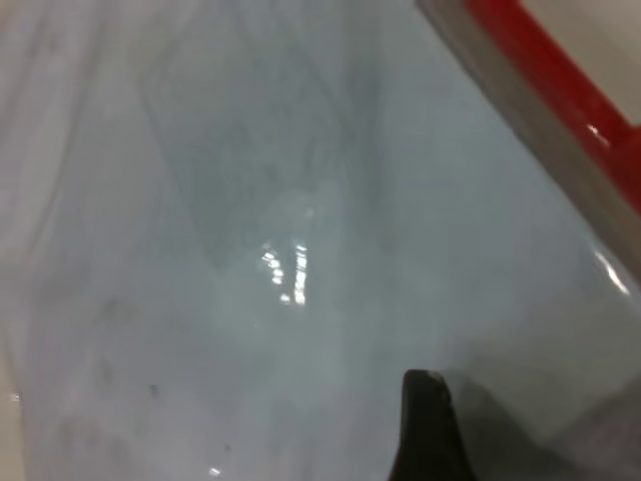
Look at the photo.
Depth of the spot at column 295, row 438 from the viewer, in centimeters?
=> About 17.7 cm.
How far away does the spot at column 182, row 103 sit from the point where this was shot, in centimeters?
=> Roughly 23.1 cm from the viewpoint.
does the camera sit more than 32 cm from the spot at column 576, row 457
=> No
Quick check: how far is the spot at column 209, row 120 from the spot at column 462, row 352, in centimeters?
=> ~12.4 cm
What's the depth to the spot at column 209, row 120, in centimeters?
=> Its depth is about 22.1 cm.
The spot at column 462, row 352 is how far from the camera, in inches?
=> Approximately 6.1 in.
